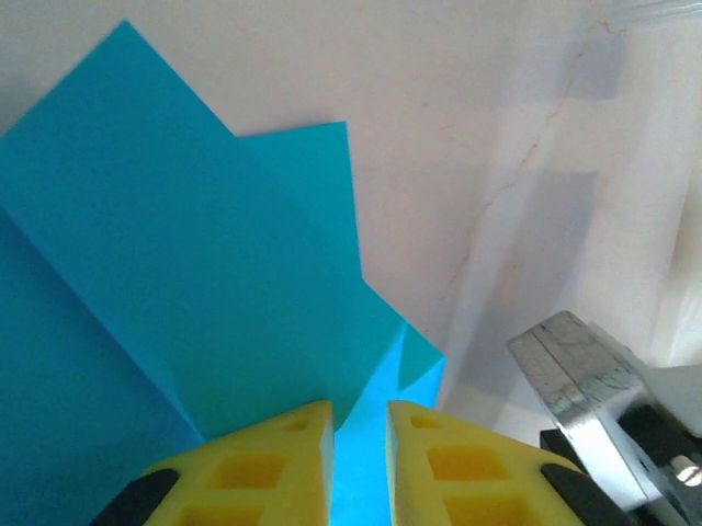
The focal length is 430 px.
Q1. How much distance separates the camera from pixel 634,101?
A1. 11.2in

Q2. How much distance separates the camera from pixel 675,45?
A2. 13.4in

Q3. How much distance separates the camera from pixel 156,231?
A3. 2.6in

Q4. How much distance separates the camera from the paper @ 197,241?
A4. 2.8in

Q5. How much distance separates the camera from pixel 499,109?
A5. 6.0in

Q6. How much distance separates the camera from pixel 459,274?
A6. 6.0in

